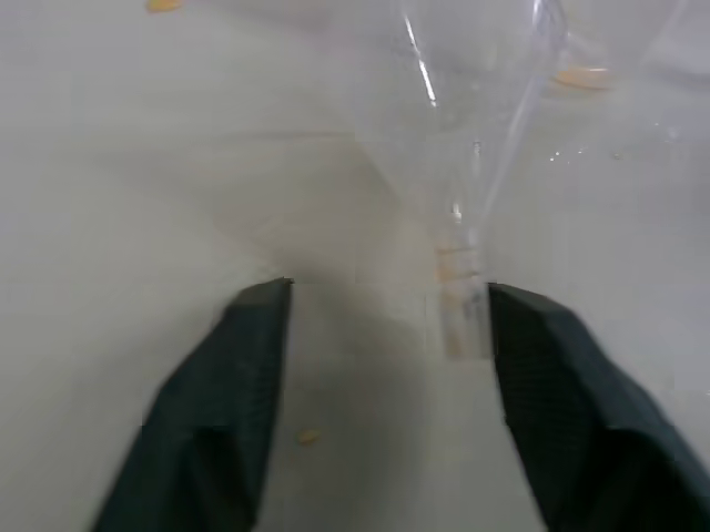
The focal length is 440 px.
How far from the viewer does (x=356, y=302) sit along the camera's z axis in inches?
4.27

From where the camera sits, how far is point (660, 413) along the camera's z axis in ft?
0.202

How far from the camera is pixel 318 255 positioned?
113mm

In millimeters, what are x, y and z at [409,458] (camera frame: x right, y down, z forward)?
(12, 40, 91)

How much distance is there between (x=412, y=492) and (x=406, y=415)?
1.6 centimetres

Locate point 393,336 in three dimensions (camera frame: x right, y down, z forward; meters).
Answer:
(0.009, 0.016, 0.106)

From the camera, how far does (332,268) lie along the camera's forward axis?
112 millimetres

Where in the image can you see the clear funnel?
(457,277)

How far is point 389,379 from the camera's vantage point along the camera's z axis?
0.100 meters

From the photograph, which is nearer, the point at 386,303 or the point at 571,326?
the point at 571,326

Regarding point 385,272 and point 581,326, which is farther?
point 385,272

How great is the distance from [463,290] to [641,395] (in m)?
0.052

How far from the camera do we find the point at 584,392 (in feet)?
0.208

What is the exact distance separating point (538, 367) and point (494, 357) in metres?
0.015

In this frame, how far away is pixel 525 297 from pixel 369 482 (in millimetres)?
48

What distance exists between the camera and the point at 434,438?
94mm

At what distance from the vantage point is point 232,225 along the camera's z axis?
0.115 metres
